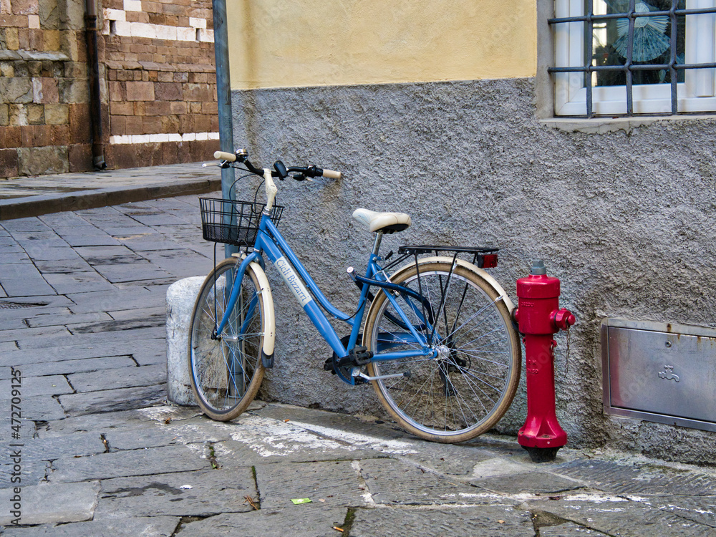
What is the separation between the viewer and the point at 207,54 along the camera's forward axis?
18969 millimetres

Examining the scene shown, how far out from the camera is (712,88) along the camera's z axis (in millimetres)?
3219

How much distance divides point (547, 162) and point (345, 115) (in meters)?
1.00

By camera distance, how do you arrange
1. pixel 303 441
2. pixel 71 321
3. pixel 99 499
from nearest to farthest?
pixel 99 499, pixel 303 441, pixel 71 321

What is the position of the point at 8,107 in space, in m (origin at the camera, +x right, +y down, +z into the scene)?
(-6.03, -2.79, 14.78)

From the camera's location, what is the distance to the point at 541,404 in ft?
10.5

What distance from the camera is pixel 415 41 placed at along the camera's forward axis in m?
3.66

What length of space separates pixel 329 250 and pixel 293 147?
0.53 meters

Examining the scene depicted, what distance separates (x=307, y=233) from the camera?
4.10 meters

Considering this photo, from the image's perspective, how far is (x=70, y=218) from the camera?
1112 cm

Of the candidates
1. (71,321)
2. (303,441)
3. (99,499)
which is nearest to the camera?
(99,499)

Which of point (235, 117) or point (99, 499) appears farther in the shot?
point (235, 117)

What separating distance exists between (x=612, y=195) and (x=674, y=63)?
1.84 feet

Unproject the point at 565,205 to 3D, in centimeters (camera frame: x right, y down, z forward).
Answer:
(81, -24, 335)

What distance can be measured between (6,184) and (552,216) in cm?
1225

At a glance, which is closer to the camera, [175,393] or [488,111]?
[488,111]

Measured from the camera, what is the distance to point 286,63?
4.08 m

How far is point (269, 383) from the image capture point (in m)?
4.35

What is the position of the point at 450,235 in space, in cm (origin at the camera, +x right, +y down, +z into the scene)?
(40, -14, 365)

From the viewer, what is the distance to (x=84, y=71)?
53.1 feet

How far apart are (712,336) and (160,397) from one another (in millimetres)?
2696

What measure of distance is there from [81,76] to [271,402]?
13.4 m

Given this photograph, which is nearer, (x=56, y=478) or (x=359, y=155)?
(x=56, y=478)
